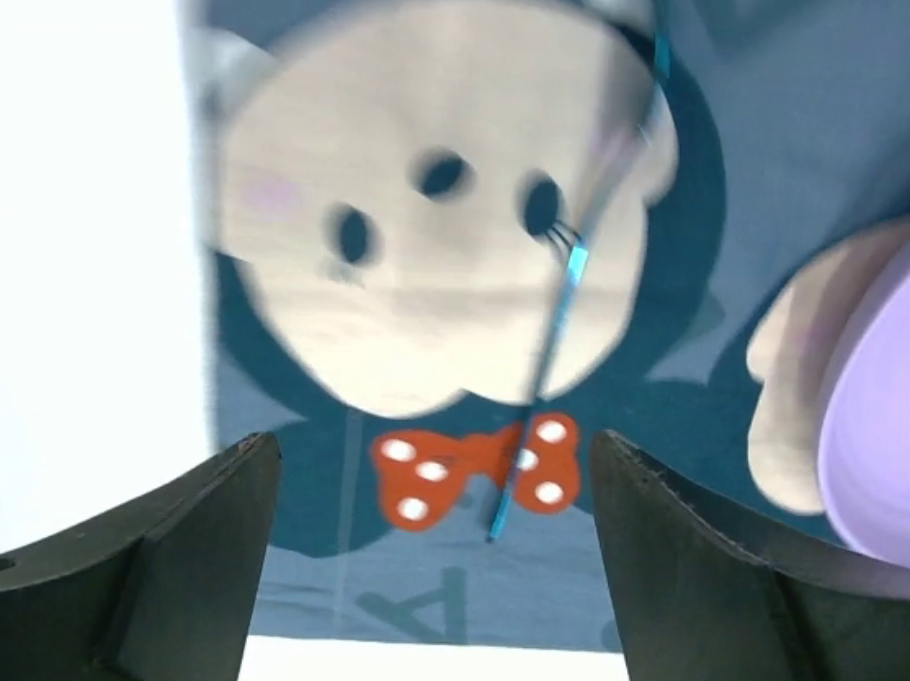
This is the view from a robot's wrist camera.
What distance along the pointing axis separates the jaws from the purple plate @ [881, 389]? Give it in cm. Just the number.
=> 5.4
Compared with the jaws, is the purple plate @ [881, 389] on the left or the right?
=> right
